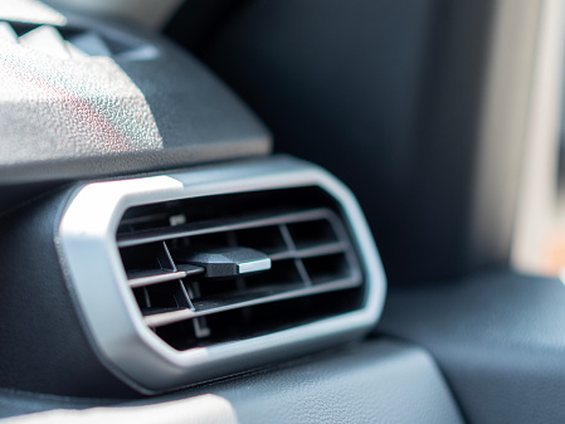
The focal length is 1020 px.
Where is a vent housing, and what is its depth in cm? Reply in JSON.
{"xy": [219, 269], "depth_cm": 44.2}
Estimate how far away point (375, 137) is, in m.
0.577
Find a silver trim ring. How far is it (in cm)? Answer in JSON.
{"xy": [122, 307], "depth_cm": 40.8}
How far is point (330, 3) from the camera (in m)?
0.573
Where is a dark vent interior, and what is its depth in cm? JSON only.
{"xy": [246, 291], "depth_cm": 47.4}
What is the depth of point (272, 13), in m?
0.599
